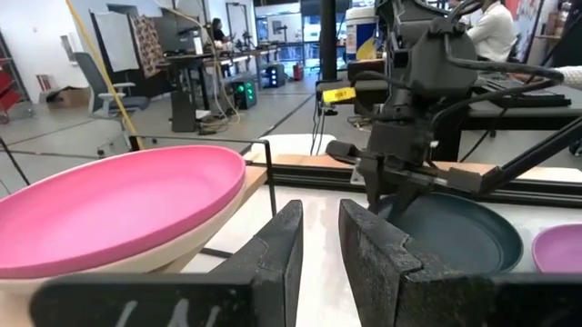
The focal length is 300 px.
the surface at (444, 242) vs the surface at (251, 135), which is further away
Out of the surface at (444, 242) and the surface at (251, 135), the one further from the camera is the surface at (251, 135).
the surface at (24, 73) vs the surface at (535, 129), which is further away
Out of the surface at (24, 73) and the surface at (535, 129), the one further from the camera is the surface at (24, 73).
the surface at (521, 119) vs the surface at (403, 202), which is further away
Out of the surface at (521, 119) and the surface at (403, 202), the one further from the camera is the surface at (521, 119).
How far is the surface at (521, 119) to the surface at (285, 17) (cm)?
The estimated distance from the surface at (285, 17) to the surface at (521, 119) is 463.5 centimeters.
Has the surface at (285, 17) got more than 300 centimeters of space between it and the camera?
yes
